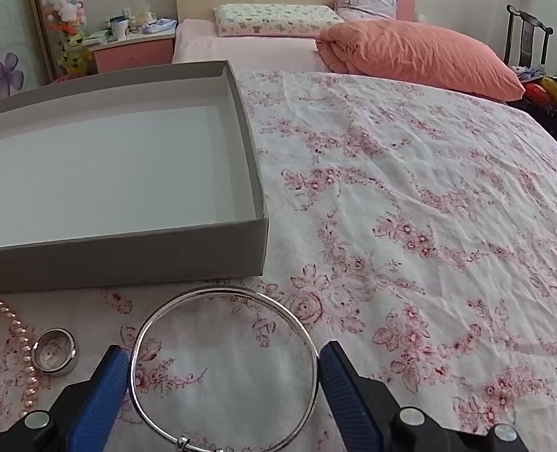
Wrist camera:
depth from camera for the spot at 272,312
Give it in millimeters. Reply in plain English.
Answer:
Seen from the camera, the spot at 272,312 lies at a depth of 144 mm.
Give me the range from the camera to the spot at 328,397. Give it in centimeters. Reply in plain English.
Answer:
Looking through the camera, the spot at 328,397 is about 10.2 cm away.
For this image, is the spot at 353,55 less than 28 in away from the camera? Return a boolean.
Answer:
false
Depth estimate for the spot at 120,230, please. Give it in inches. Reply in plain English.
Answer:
In camera coordinates, the spot at 120,230 has a depth of 6.7 in.
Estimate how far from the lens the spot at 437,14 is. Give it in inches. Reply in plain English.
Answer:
Along the camera's viewing axis, the spot at 437,14 is 78.5 in out.
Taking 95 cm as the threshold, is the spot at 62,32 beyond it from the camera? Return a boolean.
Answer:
true
